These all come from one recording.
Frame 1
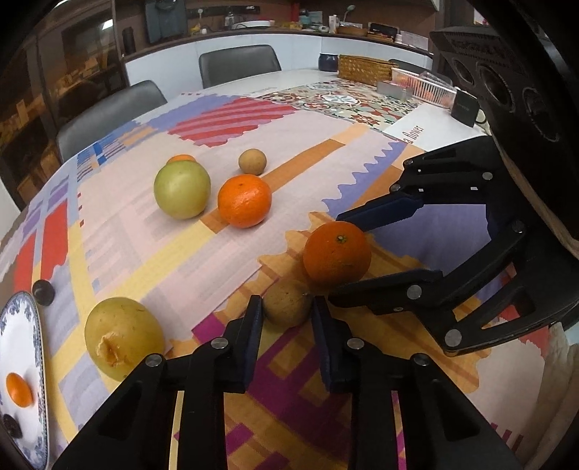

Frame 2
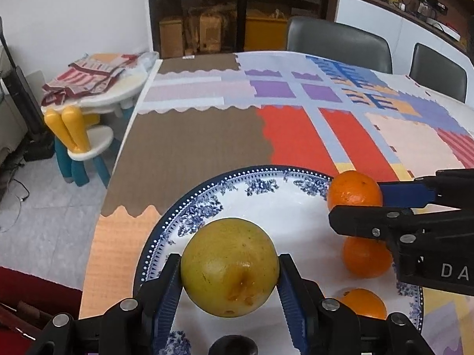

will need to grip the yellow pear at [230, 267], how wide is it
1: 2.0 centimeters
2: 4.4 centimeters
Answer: 2
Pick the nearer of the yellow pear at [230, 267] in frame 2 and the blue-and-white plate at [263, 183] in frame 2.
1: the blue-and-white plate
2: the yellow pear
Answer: 2
